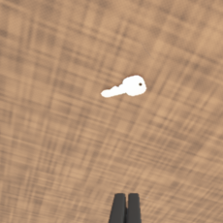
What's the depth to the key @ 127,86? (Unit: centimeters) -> approx. 26.9 centimeters
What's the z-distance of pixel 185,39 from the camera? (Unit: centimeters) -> approx. 24.0 centimeters
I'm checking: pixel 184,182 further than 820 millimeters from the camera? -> no
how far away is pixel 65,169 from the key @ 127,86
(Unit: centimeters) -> approx. 13.6 centimeters
